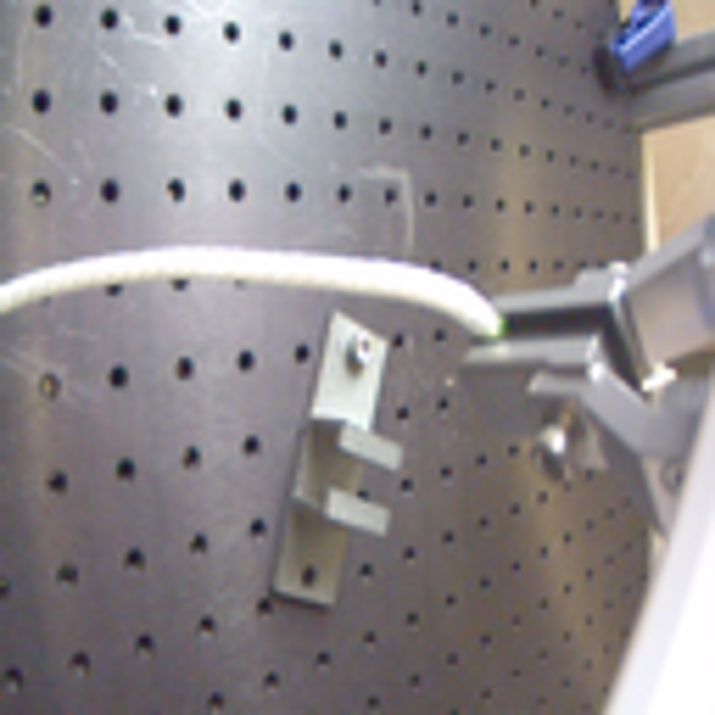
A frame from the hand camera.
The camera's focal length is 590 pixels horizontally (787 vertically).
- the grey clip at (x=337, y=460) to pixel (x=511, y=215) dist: 6in
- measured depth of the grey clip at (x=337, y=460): 9in
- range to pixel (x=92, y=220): 7in
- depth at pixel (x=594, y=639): 14in
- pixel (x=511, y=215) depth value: 12in
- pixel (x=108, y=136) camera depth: 7in
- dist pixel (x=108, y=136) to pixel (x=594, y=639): 14in
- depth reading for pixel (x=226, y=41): 8in
